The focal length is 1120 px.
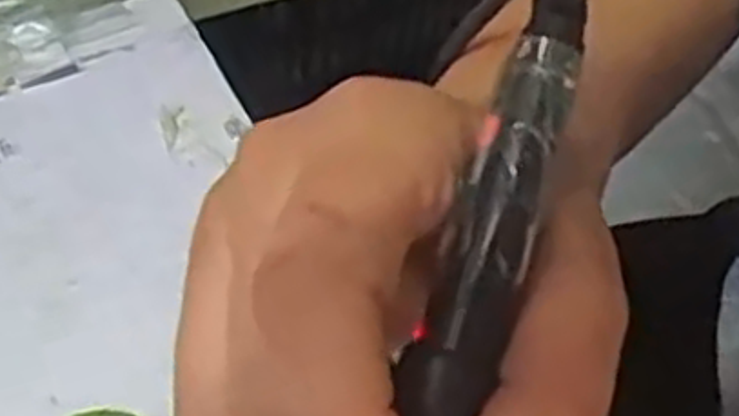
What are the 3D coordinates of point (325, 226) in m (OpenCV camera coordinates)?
(-0.007, 0.003, 0.176)

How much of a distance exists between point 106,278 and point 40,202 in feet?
0.118

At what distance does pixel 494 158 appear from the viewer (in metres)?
0.203

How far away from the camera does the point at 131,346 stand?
0.311 metres

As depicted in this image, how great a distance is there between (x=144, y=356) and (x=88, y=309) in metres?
0.023

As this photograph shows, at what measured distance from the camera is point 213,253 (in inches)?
8.47

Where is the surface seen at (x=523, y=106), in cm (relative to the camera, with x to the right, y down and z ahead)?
(2.8, -1.8, 20.4)

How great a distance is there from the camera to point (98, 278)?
324 mm

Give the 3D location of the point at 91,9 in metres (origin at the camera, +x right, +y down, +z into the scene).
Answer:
(-0.099, -0.070, 0.393)

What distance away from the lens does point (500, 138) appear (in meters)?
0.204

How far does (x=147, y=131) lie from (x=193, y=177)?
0.026 metres

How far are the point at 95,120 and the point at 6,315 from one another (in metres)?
0.079

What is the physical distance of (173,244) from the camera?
0.331 metres

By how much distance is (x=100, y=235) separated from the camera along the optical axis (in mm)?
333

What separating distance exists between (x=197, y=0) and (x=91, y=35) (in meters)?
0.063

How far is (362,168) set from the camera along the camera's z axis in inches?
7.34

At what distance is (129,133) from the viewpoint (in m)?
0.363

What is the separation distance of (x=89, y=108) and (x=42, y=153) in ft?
0.083
